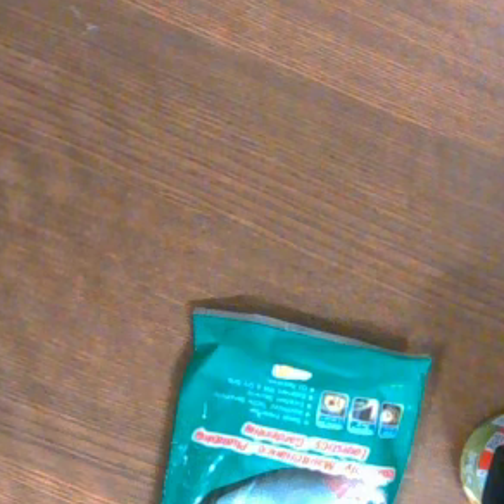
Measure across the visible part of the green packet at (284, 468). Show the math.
Physical size: about 12.7 cm
Opposite edges: (171, 448), (396, 488)
Size in the image = sqrt((396 - 171)^2 + (488 - 448)^2) = 229 px
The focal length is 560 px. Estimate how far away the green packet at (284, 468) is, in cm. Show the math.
Depth = focal length * physical size / size in the image = 560 * 12.7 / 229 = 31.1 cm
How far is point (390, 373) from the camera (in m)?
0.317
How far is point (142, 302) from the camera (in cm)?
33.7
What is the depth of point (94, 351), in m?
0.333
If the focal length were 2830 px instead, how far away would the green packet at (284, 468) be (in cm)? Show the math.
Depth = focal length * physical size / size in the image = 2830 * 12.7 / 229 = 156.9 cm
